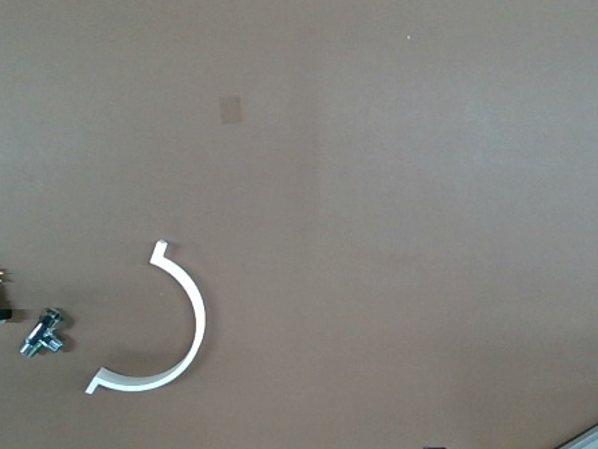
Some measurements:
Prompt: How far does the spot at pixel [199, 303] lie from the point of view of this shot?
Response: 60.0 cm

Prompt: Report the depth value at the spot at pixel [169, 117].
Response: 59.5 cm

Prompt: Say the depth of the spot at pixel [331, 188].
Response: 60.9 cm

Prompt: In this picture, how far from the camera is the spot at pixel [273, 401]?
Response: 61.7 cm

